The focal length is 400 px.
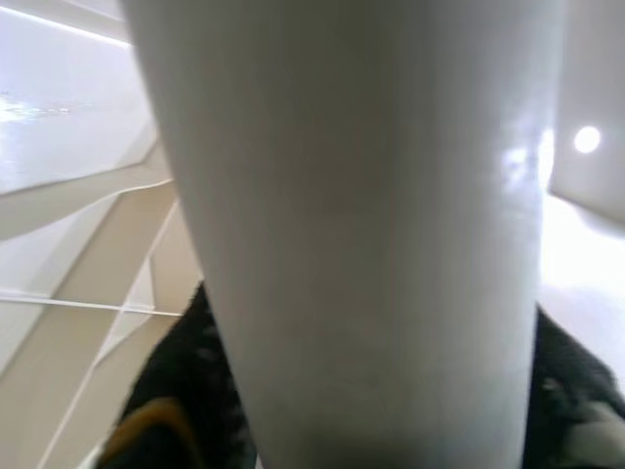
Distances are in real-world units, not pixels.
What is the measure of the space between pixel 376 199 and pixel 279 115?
0.015 m

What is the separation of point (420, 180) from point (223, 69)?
2.7 cm

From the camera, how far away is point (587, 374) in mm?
58

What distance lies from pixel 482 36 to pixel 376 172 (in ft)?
0.063

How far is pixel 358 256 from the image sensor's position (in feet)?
0.169

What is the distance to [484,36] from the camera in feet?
0.145

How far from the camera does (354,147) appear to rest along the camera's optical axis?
0.154ft

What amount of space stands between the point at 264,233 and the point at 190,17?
0.027 metres

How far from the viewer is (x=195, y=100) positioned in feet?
0.163

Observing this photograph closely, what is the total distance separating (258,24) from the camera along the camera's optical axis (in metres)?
0.044

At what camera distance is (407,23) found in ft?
0.140

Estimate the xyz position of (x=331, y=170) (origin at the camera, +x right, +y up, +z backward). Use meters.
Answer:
(0.002, 0.007, -0.048)

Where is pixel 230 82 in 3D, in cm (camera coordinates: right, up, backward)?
(-1.0, 1.7, -4.7)

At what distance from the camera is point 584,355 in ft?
0.201

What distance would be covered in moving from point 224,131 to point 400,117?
0.022m

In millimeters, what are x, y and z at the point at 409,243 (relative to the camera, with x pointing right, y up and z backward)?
(12, -2, -51)

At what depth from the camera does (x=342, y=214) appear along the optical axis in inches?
1.96
